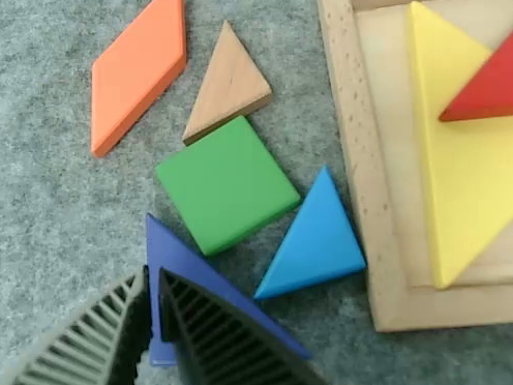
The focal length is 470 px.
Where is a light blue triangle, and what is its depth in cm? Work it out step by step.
Location: (315, 234)
Edge pixels: (288, 231), (360, 270)
Apparent span = sqrt((360 - 288)^2 + (270 - 231)^2) = 82 px
True span ≈ 2.3 cm
Distance from the camera = focal length * true span / apparent span = 470 * 2.3 / 82 = 13.2 cm
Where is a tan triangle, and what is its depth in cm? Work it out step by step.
Location: (225, 87)
Edge pixels: (203, 81), (265, 104)
Apparent span = sqrt((265 - 203)^2 + (104 - 81)^2) = 66 px
True span ≈ 2.3 cm
Distance from the camera = focal length * true span / apparent span = 470 * 2.3 / 66 = 16.4 cm
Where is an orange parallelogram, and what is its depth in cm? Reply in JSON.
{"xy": [138, 63], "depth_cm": 17.0}
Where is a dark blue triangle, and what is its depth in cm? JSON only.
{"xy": [193, 269], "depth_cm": 13.5}
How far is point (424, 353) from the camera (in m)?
0.139
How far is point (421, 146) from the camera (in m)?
0.142
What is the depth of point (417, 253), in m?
0.140
